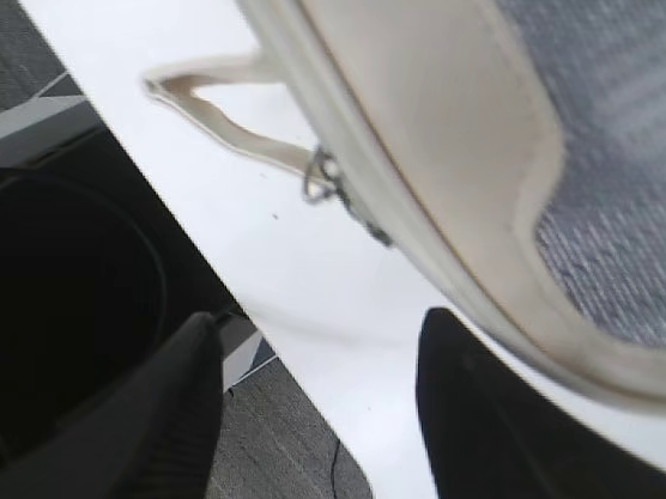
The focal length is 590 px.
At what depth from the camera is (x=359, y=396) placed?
0.26m

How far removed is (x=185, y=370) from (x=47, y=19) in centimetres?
20.0

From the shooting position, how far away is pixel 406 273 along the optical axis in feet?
0.79

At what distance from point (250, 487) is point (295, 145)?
1.18 m

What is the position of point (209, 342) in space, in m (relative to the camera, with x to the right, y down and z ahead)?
(-0.022, 0.017, 0.106)

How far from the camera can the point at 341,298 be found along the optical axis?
0.806 feet

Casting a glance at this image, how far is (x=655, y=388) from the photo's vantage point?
0.11 meters

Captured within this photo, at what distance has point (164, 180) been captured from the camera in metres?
0.24

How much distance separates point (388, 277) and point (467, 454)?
0.15 m

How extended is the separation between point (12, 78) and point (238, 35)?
1016 mm

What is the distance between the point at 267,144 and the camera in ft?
0.78

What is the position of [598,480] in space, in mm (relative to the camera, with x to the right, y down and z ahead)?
(29, 25, 66)

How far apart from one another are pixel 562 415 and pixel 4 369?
40.7 centimetres

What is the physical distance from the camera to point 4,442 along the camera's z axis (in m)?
0.38

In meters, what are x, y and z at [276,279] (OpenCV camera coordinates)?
(-0.024, 0.013, 0.247)

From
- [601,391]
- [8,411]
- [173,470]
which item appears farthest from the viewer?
[8,411]

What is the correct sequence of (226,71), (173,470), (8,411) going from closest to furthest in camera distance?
(173,470)
(226,71)
(8,411)

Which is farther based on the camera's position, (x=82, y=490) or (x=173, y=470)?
(x=173, y=470)

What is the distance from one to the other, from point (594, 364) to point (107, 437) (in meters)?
0.09

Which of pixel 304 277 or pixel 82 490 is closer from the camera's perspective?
pixel 82 490

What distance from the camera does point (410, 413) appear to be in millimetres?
255

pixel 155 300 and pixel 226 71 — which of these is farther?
pixel 155 300

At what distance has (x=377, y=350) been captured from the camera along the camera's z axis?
0.25 meters
